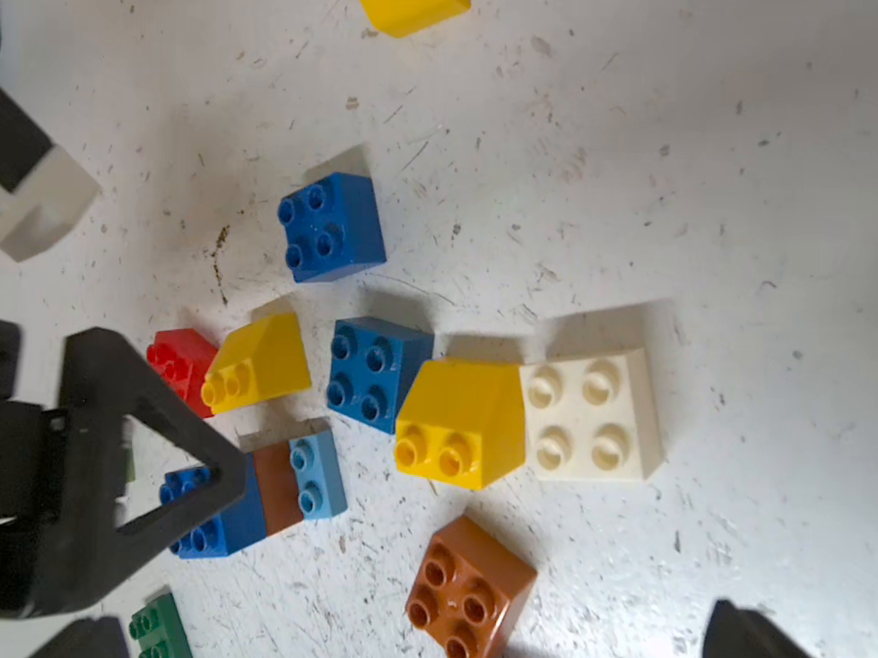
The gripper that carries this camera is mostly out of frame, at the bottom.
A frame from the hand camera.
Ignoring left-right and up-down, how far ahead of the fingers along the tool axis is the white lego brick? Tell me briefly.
The white lego brick is 0.074 metres ahead.

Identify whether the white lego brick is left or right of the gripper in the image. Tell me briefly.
Confirmed: right.

